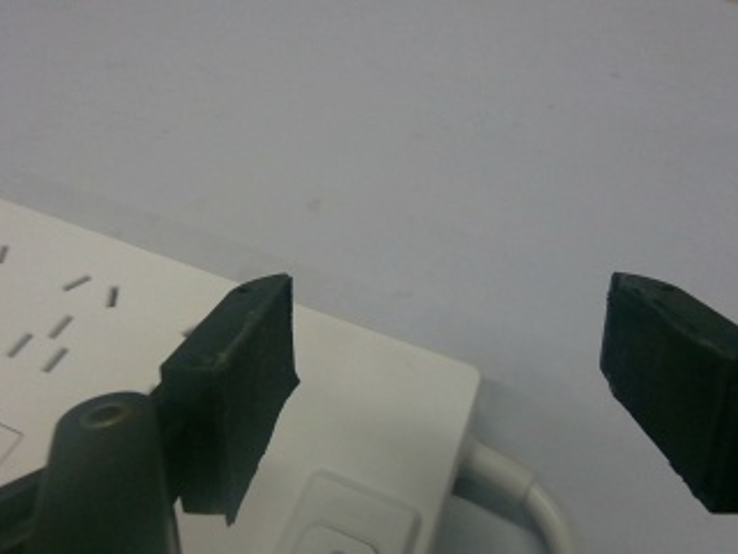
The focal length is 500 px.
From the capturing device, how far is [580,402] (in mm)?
162

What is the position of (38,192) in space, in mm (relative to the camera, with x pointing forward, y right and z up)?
(223, -141, 36)

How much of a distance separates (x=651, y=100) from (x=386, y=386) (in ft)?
0.760

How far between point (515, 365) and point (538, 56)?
0.206 meters

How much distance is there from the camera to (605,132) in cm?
24.6

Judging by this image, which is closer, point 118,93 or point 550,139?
point 550,139

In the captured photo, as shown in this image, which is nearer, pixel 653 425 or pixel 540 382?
pixel 653 425

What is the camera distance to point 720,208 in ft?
0.704

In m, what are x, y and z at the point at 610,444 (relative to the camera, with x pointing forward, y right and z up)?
(0.154, 0.077, -0.053)

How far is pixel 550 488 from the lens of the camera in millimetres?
147

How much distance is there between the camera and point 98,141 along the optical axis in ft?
0.796

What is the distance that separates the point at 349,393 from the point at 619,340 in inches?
2.93

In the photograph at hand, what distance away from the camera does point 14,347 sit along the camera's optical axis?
149 millimetres

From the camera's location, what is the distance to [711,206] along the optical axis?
21.5 centimetres

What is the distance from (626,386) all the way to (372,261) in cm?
12.1

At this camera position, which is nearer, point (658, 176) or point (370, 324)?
point (370, 324)

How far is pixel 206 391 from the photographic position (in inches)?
2.70

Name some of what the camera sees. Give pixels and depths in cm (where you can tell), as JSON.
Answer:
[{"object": "cable", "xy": [513, 490]}, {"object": "strip", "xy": [40, 347], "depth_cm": 14.9}]
